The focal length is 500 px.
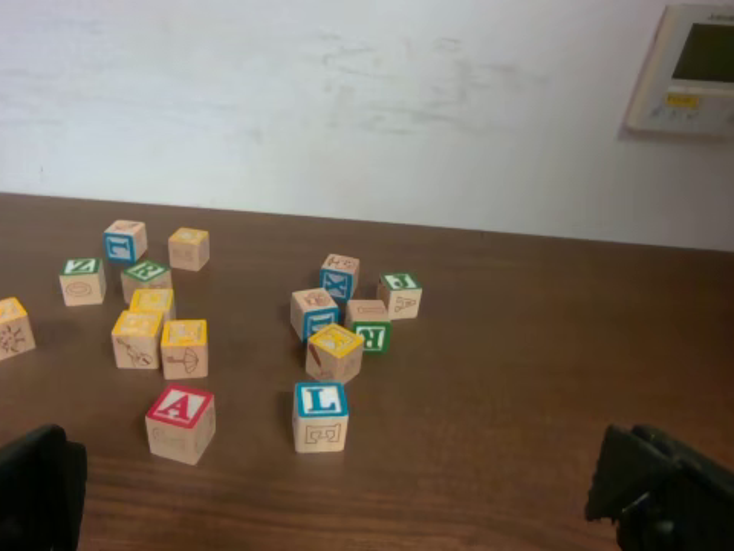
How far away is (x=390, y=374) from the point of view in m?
0.380

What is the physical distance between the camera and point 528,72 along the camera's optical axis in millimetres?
571

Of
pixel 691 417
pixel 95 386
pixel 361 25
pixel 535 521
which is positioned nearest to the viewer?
pixel 535 521

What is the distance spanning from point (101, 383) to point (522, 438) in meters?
0.290

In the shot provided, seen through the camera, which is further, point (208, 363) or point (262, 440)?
point (208, 363)

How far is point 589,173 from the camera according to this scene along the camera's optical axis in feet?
2.094

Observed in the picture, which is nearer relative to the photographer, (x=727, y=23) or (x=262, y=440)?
(x=262, y=440)

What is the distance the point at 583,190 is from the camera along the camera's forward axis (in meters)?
0.648

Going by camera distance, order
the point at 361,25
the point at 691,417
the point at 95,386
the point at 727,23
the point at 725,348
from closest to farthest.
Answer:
1. the point at 95,386
2. the point at 691,417
3. the point at 725,348
4. the point at 361,25
5. the point at 727,23

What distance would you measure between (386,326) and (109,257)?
291 mm

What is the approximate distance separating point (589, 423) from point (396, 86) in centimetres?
39.3

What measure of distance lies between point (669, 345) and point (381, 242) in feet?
0.973

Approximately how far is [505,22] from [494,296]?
29.4cm

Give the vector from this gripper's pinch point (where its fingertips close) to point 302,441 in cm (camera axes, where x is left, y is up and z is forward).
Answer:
(3.0, -6.6, 20.3)

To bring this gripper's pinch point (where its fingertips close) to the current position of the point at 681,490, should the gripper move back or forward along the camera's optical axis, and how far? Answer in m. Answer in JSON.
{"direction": "back", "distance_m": 0.021}

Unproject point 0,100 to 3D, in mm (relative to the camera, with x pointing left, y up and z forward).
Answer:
(427, 205, 533)

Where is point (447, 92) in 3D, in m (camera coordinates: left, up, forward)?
(-0.089, 0.207, 0.572)

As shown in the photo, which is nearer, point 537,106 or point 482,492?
point 482,492

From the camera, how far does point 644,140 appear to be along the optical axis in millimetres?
624

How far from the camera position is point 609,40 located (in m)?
0.567

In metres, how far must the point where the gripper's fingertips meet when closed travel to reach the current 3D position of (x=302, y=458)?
0.221

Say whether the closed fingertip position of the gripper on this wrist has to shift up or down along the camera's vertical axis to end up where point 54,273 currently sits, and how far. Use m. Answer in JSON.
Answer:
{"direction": "up", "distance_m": 0.037}

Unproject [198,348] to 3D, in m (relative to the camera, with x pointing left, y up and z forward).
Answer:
(0.117, -0.050, 0.333)

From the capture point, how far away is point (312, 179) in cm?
60.8

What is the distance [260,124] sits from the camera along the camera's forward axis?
22.43 inches

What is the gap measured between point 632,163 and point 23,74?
726 millimetres

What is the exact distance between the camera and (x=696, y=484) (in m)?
0.072
